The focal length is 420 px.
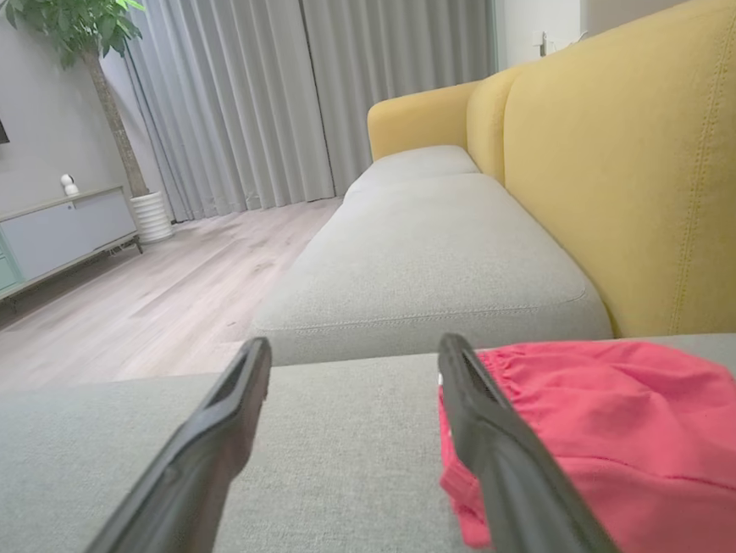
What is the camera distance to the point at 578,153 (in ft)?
2.47

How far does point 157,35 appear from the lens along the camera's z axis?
3573 mm

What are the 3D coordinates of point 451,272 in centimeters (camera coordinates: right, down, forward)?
(13.3, -0.5, 67.6)

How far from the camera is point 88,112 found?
321.1 cm

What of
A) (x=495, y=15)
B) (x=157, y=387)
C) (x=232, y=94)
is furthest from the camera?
(x=232, y=94)

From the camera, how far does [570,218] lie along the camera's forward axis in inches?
31.40

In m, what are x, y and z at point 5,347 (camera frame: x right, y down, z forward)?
(-1.611, 0.308, 1.719)

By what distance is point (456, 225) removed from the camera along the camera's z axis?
915 mm

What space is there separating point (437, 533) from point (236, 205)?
4147mm

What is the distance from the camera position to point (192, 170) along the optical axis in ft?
13.03

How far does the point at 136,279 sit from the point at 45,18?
194.8 centimetres

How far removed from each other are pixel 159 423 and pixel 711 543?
40.4 centimetres

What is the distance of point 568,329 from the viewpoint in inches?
22.86

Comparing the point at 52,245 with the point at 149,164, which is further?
the point at 149,164

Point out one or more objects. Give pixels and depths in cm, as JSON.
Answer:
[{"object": "yellow backrest", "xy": [696, 188], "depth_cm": 46.1}]

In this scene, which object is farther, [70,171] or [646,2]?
[70,171]

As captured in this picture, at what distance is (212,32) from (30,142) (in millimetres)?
1707

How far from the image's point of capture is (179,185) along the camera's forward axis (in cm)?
403.5
